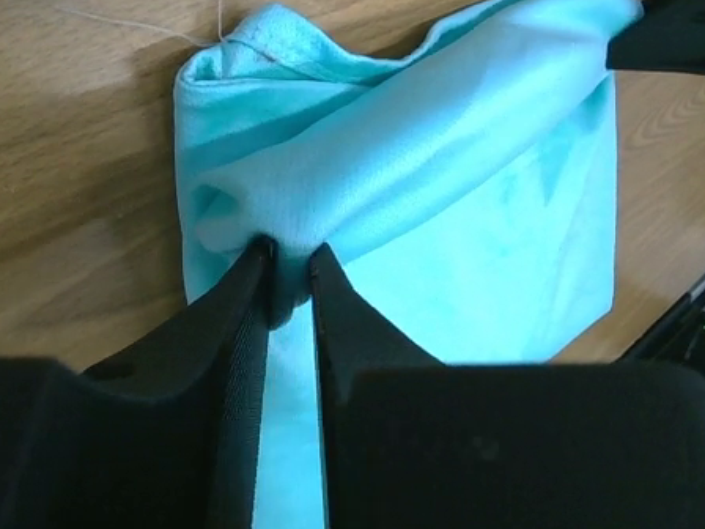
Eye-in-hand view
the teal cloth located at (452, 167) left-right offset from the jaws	4.7 cm to the right
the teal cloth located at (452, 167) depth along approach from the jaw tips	3.6 cm
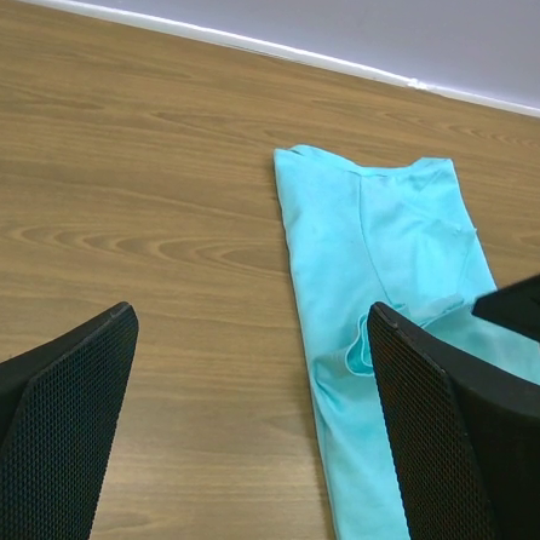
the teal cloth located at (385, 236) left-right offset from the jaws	12.4 cm to the right
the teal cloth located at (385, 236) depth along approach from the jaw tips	24.0 cm
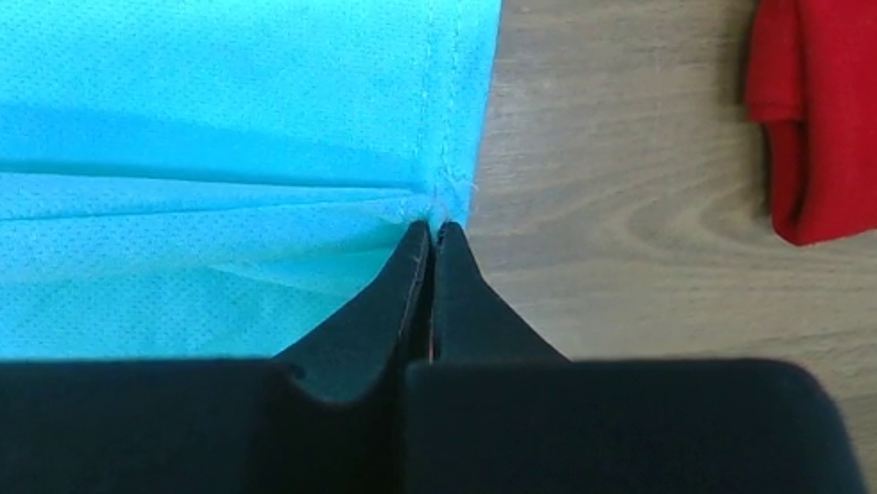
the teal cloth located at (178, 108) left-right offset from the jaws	5.7 cm to the left
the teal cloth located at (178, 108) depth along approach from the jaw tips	2.6 cm
